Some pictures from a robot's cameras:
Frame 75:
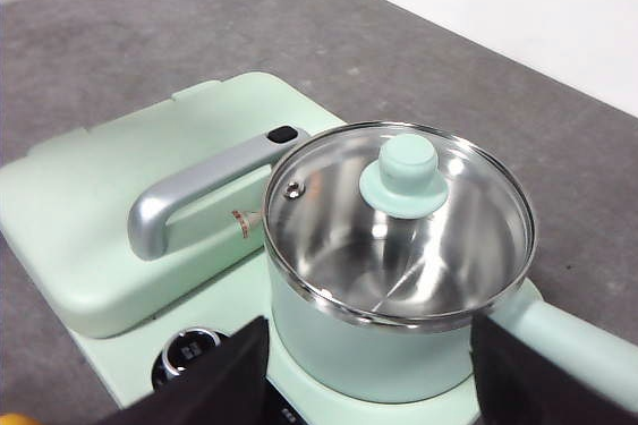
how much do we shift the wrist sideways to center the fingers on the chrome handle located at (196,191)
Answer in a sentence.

The horizontal offset in the image from the tool tip to the chrome handle located at (196,191) is 10.9 centimetres to the left.

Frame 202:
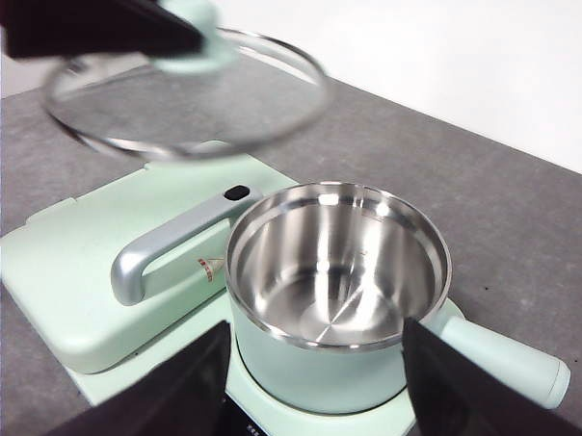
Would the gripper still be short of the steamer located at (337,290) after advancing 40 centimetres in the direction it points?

No

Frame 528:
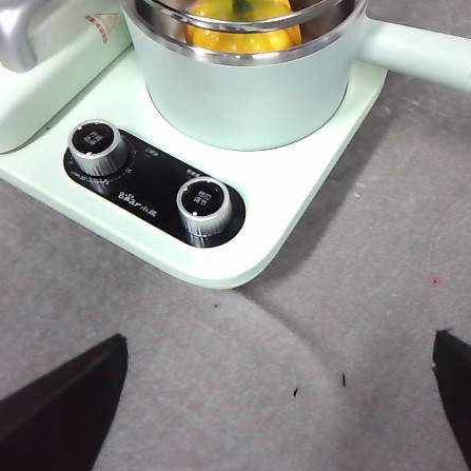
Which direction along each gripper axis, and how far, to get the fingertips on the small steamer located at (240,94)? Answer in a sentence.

From the current fingertip position, the small steamer located at (240,94) is reached by moving 2.4 centimetres to the left, 4.7 centimetres up and 19.4 centimetres forward.

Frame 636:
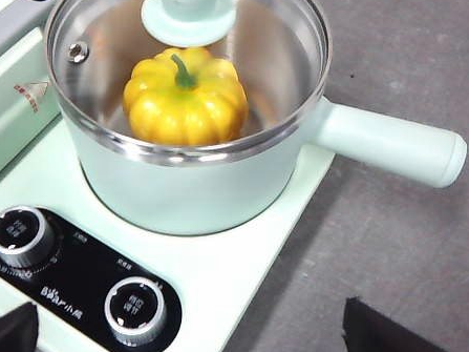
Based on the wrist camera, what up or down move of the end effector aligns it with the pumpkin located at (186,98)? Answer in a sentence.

In the gripper's frame, the pumpkin located at (186,98) sits relative to its pointing line, up or down, at 2.7 centimetres up.

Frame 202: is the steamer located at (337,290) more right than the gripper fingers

Yes

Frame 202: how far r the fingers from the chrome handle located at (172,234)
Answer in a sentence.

The straight-line distance between the gripper tips and the chrome handle located at (172,234) is 23.9 centimetres.

